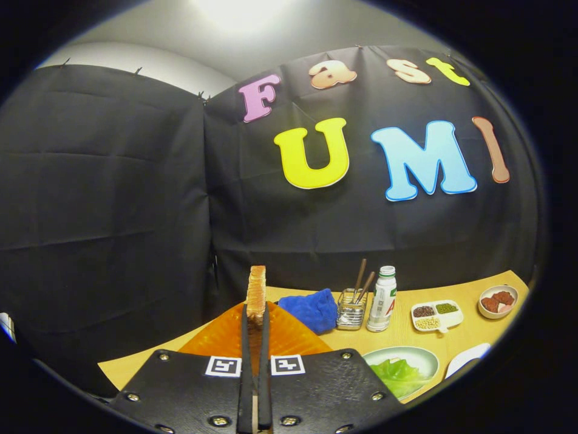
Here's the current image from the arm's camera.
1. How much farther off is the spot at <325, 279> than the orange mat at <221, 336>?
0.67m
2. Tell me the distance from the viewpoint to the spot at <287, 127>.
0.82m
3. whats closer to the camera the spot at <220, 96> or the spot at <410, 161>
the spot at <410, 161>
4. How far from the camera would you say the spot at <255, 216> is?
0.91m
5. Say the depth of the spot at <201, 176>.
1.01m
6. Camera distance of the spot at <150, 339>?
0.56m
